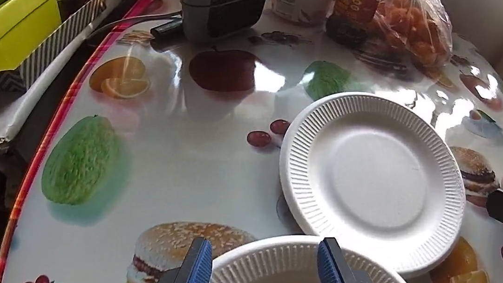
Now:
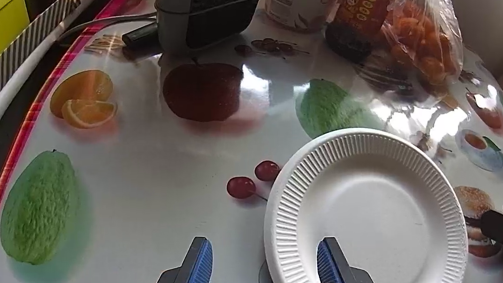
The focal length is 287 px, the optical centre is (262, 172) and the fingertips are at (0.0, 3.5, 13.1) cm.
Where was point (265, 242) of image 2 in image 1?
[281, 178]
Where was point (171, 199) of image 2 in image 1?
[200, 149]
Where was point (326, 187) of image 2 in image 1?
[331, 138]
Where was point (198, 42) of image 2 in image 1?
[217, 32]
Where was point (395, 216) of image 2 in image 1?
[393, 161]
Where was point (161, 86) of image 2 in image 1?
[187, 67]
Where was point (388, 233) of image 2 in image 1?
[388, 176]
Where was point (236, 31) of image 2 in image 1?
[248, 24]
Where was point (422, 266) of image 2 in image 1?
[422, 206]
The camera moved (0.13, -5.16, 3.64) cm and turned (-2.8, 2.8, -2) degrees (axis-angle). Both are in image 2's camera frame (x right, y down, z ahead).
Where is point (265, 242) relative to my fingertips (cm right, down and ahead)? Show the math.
Same point in image 1: (281, 178)
Lens distortion: small
With the camera's turn undone = (281, 178) rotated by (2.8, -2.8, 2) degrees = (267, 164)
Disparity in y = 164 - 242 = -78 px
Pixels from centre = 164 - 172 = -8 px
Depth = (focal length * move down - pixels from centre * move ahead) / disparity = (287 * (-5.16) - (-8) * 3.64) / (-78) = (-1480.92 - (-29.12)) / (-78) = -1451.8 / (-78) = 18.6 cm
Right of the camera = (x - centre x) * depth / focal length = (265 - 262) * 18.6 / 287 = 0.2 cm
Down from the camera = (y - centre y) * depth / focal length = (242 - 172) * 18.6 / 287 = 4.5 cm
From the fingertips = (right, down, depth) - fingertips = (0.2, 4.5, 18.6) - (0.0, 3.5, 13.1) = (0.2, 1.0, 5.5) cm
Between the fingers? no
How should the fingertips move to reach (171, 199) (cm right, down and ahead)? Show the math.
Same point in image 1: (200, 149)
Lens distortion: small
With the camera's turn undone = (200, 149) rotated by (2.8, -2.8, 2) degrees = (186, 132)
Disparity in y = 132 - 199 = -67 px
Pixels from centre = 132 - 172 = -40 px
Depth = (focal length * move down - pixels from centre * move ahead) / disparity = (287 * (-5.16) - (-40) * 3.64) / (-67) = (-1480.92 - (-145.6)) / (-67) = -1335.32 / (-67) = 19.9 cm
Right of the camera ~ -6.5 cm
Down from the camera ~ 2.0 cm
From the fingertips = (right, down, depth) - fingertips = (-6.5, 2.0, 19.9) - (0.0, 3.5, 13.1) = (-6.5, -1.5, 6.8) cm
Between the fingers? no
